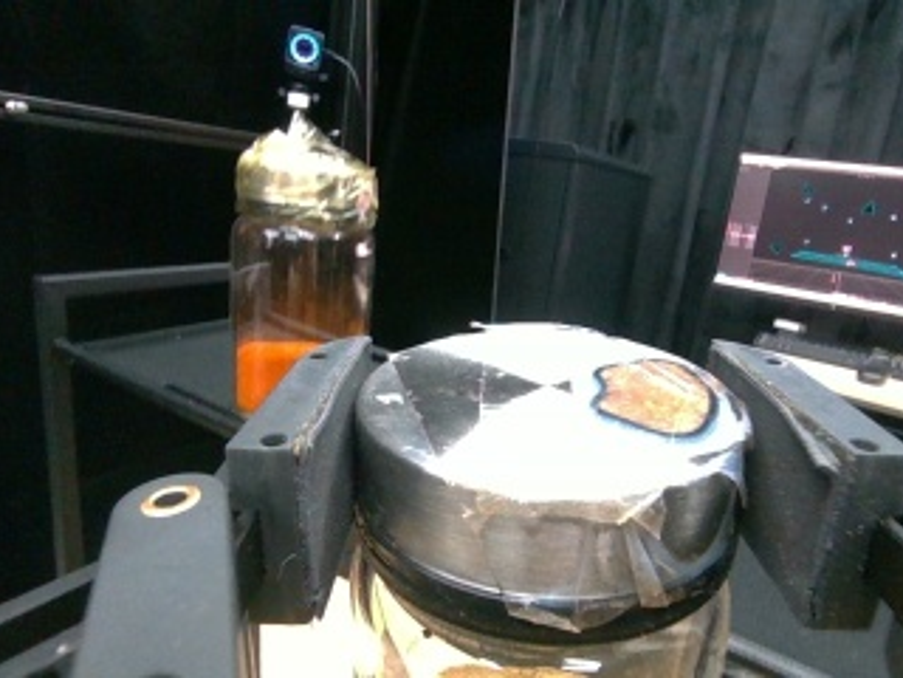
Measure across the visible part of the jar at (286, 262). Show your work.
Physical size ≈ 5.5 cm
Opposite edges: (232, 262), (371, 262)
Apparent size = 371 - 232 = 139 px
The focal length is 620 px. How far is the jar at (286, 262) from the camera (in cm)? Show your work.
Depth = focal length · physical size / apparent size = 620 · 5.5 / 139 = 24.5 cm
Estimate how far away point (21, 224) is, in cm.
98.5
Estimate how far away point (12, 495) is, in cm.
107.0
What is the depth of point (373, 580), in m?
0.082
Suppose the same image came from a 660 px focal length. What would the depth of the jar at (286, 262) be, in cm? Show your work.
Depth = focal length · physical size / apparent size = 660 · 5.5 / 139 = 26.1 cm
